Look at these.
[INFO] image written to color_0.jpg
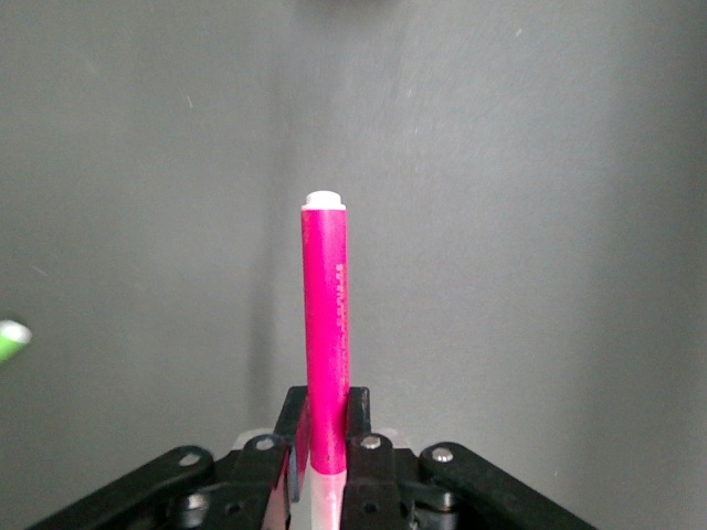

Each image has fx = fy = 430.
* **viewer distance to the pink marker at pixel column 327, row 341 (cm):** 14.1
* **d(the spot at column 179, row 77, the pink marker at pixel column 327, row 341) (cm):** 25.3
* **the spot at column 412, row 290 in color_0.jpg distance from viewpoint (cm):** 32.1
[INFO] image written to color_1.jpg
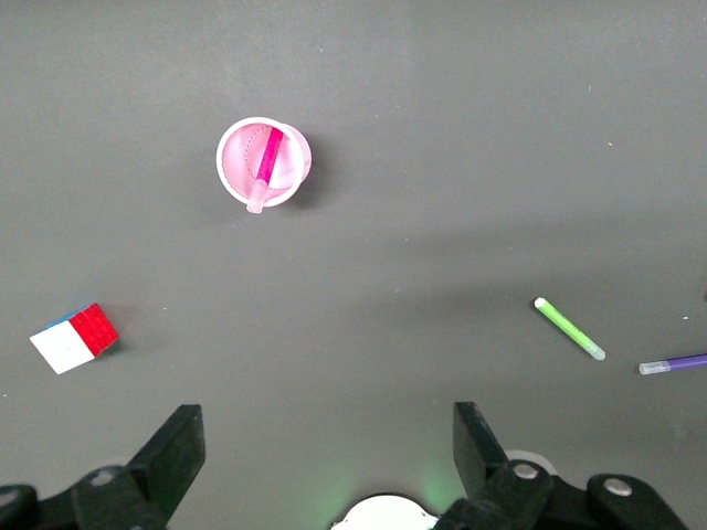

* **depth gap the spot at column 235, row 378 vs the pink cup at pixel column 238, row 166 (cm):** 13.3
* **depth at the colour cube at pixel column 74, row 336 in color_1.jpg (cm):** 54.6
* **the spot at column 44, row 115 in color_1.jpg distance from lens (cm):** 51.7
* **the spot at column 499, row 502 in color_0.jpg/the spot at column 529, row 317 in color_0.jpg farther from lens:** spot at column 529, row 317 in color_0.jpg
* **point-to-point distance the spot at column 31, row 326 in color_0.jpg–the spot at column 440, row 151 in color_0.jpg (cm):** 32.0
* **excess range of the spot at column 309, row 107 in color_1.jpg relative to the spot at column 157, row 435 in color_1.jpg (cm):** 38.3
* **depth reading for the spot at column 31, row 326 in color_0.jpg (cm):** 30.1
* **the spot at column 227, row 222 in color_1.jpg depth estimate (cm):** 55.5
